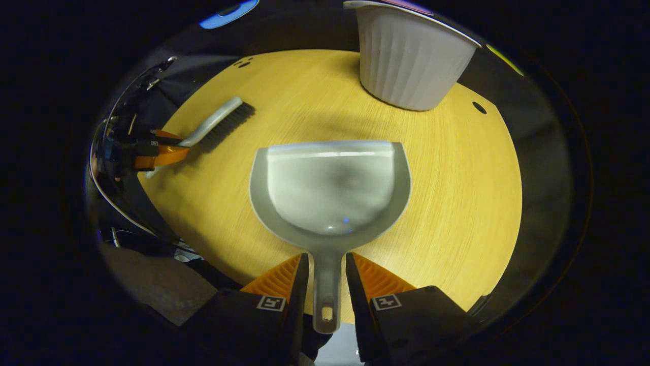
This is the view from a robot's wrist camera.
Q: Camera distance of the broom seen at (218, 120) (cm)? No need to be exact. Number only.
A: 22
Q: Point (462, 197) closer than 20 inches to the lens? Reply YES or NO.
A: YES
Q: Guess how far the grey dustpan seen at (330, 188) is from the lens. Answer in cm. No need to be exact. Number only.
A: 21
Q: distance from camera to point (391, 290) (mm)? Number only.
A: 79
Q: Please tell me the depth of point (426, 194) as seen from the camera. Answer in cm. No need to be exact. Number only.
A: 21
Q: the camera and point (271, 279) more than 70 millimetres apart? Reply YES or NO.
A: YES
